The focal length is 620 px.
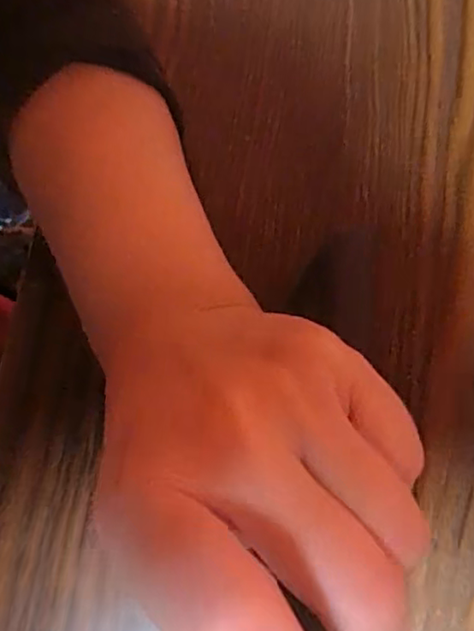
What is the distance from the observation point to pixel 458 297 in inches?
8.93

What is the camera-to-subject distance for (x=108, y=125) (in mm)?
207

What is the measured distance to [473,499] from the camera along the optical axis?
19.8cm

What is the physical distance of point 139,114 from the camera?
20.9 cm

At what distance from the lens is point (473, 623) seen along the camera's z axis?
184 mm
